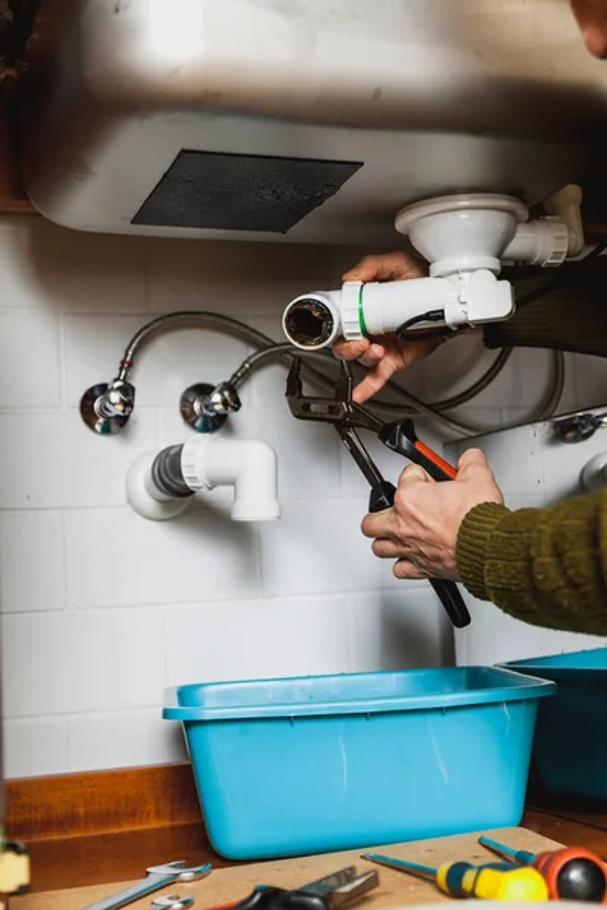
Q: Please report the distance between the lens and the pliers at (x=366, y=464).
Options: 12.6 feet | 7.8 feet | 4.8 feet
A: 4.8 feet
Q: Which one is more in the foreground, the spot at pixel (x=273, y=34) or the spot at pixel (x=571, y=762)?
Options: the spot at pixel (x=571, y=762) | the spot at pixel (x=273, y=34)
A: the spot at pixel (x=273, y=34)
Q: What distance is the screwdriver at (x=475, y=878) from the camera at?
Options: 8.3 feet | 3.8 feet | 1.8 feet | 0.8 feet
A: 3.8 feet
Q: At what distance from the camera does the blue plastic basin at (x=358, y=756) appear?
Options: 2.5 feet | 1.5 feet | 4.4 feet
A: 4.4 feet
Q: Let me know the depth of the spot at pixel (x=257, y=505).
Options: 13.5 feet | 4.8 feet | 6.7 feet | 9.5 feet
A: 4.8 feet
